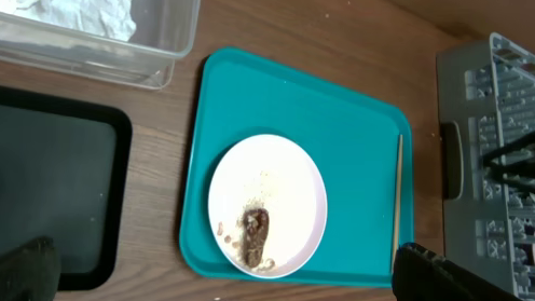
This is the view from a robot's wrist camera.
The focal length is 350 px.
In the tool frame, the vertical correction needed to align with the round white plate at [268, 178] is 19.8 centimetres down.
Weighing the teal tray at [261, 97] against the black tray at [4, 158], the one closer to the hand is the black tray.
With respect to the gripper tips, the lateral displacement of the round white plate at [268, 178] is 5.5 centimetres to the right.
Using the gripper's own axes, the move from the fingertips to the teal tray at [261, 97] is 4.9 centimetres to the right, 10.9 centimetres down and 41.1 centimetres forward.
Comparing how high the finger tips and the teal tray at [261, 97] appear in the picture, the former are lower.
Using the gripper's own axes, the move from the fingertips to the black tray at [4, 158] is 22.8 centimetres to the left, 10.9 centimetres down and 23.6 centimetres forward.
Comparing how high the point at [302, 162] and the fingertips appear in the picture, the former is higher.
